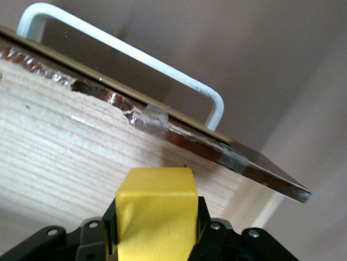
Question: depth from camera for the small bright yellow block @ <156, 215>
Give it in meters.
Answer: 0.13 meters

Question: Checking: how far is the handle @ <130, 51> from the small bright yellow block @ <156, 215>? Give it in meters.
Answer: 0.11 meters

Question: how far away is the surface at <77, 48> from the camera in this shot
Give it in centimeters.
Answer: 29 centimeters

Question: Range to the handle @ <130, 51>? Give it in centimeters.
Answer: 15 centimeters

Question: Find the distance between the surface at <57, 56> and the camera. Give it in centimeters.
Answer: 15 centimeters

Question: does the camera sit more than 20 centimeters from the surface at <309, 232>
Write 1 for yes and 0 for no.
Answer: 1

